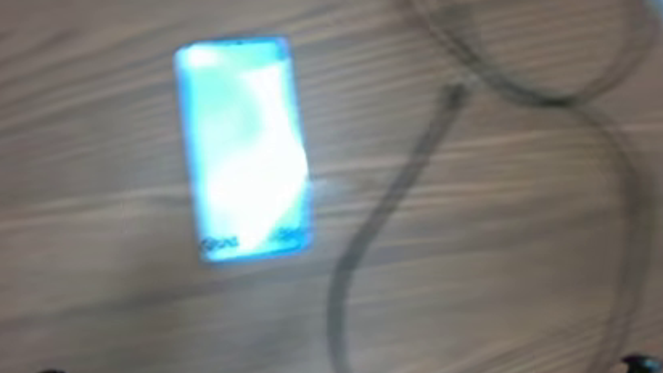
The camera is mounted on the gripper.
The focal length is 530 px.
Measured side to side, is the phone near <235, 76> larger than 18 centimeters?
no
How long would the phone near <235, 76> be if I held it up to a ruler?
15.8 centimeters
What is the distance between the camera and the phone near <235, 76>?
37.9 centimeters
